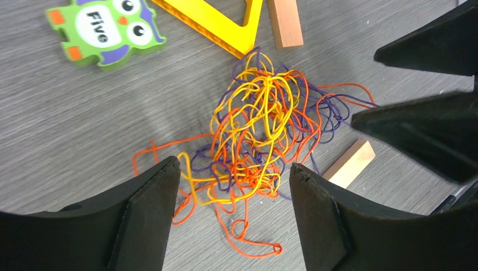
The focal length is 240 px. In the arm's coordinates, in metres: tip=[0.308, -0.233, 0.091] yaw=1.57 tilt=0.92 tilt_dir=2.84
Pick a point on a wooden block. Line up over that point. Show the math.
Wooden block: pixel (357, 157)
Where the gripper would land: (203, 155)
Gap right in the picture ≈ 0.178 m
Gap up in the picture ≈ -0.009 m
Picture right, in the arm's axes = (cos(yaw), sin(yaw)) = (cos(1.57), sin(1.57)) = (0.001, 1.000)
Picture up, in the arm's axes = (-sin(yaw), cos(yaw)) = (-1.000, 0.001)
Move = gap right · picture right + gap up · picture up = 0.178 · (0.001, 1.000) + (-0.009) · (-1.000, 0.001) = (0.009, 0.178) m
New position = tip + move = (0.308, -0.233) + (0.009, 0.178) = (0.317, -0.055) m
Length of the move = √(0.009² + 0.178²) = 0.178 m
Lined up before moving (within 0.02 m)? 0.178 ≥ 0.02, so no
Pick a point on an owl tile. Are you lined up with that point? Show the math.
Owl tile: pixel (106, 28)
Where the gripper would land: (203, 155)
Gap right in the picture ≈ -0.076 m
Gap up in the picture ≈ 0.096 m
Picture right, in the arm's axes = (cos(yaw), sin(yaw)) = (cos(1.57), sin(1.57)) = (0.001, 1.000)
Picture up, in the arm's axes = (-sin(yaw), cos(yaw)) = (-1.000, 0.001)
Move = gap right · picture right + gap up · picture up = -0.076 · (0.001, 1.000) + 0.096 · (-1.000, 0.001) = (-0.096, -0.076) m
New position = tip + move = (0.308, -0.233) + (-0.096, -0.076) = (0.212, -0.309) m
Length of the move = √((-0.096)² + (-0.076)²) = 0.122 m
Lined up (within 0.02 m)? 0.122 ≥ 0.02, so no
